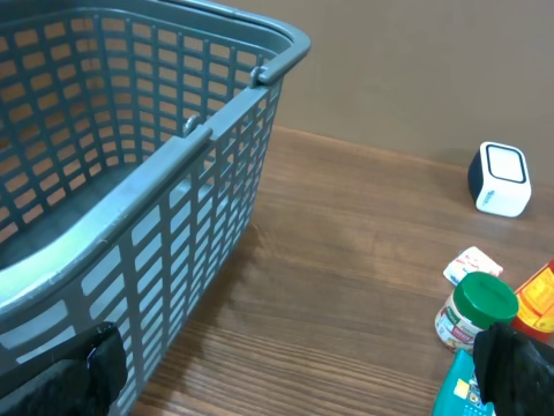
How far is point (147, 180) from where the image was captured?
18.0cm

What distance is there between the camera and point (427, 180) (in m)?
0.72

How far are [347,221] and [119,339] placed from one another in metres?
0.53

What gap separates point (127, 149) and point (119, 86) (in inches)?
3.83

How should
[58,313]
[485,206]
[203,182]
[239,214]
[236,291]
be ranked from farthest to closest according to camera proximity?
[485,206], [236,291], [239,214], [203,182], [58,313]

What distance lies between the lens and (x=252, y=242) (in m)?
0.54

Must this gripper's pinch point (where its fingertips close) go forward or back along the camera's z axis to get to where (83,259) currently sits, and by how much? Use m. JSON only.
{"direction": "forward", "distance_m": 0.050}

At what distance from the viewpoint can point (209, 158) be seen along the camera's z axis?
404 millimetres

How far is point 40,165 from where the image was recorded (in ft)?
1.68

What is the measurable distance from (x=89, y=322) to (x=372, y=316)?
354 millimetres

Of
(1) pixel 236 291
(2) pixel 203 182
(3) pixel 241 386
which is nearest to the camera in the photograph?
(2) pixel 203 182

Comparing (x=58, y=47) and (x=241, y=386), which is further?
(x=58, y=47)

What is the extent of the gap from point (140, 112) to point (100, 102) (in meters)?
0.05

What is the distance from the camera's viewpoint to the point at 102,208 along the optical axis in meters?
0.16

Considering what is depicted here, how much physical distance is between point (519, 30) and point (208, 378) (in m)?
0.72

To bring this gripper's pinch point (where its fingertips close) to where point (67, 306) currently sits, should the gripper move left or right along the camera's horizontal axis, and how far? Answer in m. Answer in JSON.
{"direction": "left", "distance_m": 0.101}

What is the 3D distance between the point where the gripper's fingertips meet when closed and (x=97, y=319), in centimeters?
15.4

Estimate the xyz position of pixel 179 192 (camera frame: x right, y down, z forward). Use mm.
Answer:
(-73, -12, 290)

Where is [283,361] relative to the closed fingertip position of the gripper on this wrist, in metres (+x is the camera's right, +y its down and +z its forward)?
(0.001, 0.134, 0.317)

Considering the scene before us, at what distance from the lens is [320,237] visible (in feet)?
1.86

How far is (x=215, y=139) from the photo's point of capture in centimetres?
22.3

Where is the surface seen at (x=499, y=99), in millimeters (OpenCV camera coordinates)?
(427, -208, 686)

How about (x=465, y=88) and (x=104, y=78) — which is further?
(x=465, y=88)

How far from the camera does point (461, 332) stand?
0.41 meters

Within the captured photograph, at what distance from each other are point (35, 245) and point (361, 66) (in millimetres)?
599

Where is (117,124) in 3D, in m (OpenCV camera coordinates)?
(-0.226, -0.119, 0.551)

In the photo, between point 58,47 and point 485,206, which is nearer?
point 58,47
